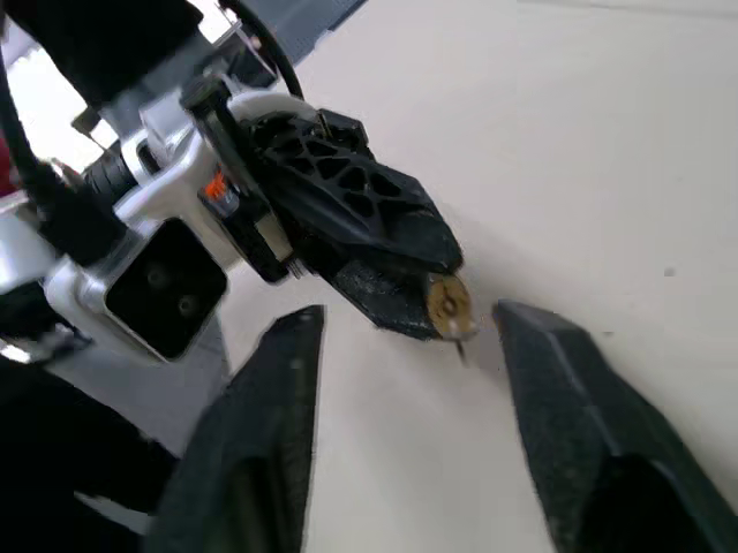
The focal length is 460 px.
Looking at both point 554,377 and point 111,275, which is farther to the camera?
point 111,275

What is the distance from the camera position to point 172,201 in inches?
5.84

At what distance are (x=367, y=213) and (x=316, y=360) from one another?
4.2 cm

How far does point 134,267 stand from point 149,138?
67mm

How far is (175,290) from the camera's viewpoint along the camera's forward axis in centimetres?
15.1

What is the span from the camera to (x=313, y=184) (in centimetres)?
12.1

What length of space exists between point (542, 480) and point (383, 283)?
3.02 inches

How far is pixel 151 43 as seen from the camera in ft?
0.643

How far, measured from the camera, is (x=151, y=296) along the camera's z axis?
0.145m

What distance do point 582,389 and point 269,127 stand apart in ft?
0.395

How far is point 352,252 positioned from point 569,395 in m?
0.064

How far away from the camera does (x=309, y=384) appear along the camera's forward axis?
0.080 m

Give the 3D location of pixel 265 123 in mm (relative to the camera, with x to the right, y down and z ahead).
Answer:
(-31, -49, 145)

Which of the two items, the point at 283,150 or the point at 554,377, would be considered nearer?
the point at 554,377

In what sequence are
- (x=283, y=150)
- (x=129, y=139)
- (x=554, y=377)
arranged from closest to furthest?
(x=554, y=377), (x=283, y=150), (x=129, y=139)

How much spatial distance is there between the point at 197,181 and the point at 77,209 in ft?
0.117

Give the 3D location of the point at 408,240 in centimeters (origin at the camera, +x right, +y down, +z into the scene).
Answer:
(1.1, -0.8, 10.8)

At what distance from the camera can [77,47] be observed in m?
0.190

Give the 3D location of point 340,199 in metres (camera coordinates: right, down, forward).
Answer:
(-0.006, -0.019, 0.116)

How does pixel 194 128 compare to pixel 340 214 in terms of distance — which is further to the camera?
pixel 194 128

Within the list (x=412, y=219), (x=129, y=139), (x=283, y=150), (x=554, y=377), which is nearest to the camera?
(x=554, y=377)

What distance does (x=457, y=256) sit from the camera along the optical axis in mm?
103

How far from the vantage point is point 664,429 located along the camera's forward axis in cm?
6.3
